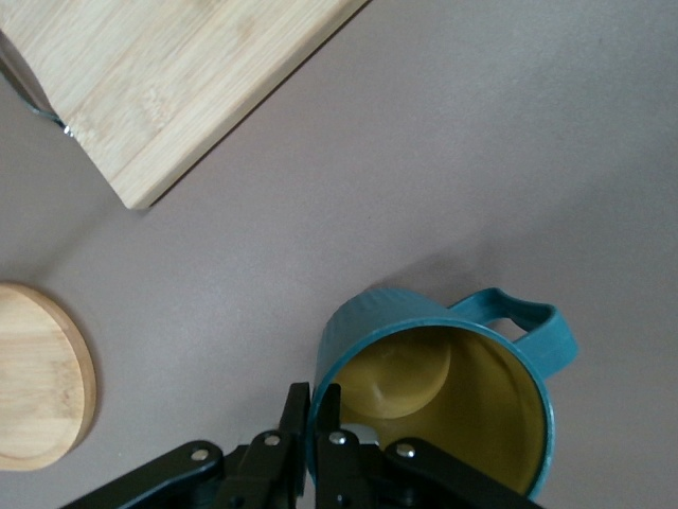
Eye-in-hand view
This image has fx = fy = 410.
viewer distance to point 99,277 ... 26.6 cm
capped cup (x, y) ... capped cup not found
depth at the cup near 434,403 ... 20.4 cm
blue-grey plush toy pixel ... not in the image
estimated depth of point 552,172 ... 20.8 cm
